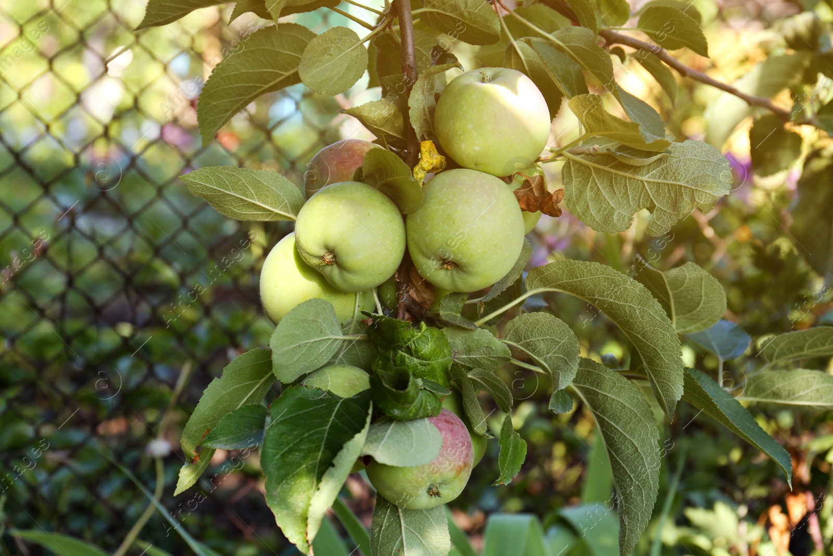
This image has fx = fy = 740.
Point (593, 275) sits 403 millimeters from the camera.
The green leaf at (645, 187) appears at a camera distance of 404 millimeters.
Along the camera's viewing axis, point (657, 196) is 404 millimeters out.
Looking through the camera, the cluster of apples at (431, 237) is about 380 millimeters away.
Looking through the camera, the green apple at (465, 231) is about 373 millimeters away.
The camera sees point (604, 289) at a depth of 401 millimeters.
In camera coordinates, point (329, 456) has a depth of 323 millimeters.
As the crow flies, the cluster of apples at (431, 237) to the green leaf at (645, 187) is 124 millimeters.
